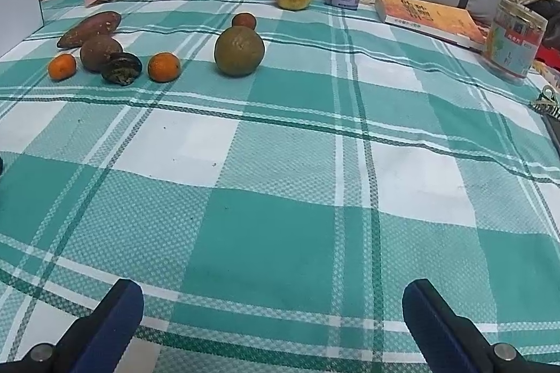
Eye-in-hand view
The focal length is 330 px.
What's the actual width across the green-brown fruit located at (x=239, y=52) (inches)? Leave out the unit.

1.9

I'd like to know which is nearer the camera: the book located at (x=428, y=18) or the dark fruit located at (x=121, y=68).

dark fruit

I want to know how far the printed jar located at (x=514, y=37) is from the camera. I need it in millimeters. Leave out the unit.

360

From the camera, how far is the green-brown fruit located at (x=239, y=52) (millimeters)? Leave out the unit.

280

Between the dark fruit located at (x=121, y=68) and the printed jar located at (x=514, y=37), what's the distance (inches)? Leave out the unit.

21.1

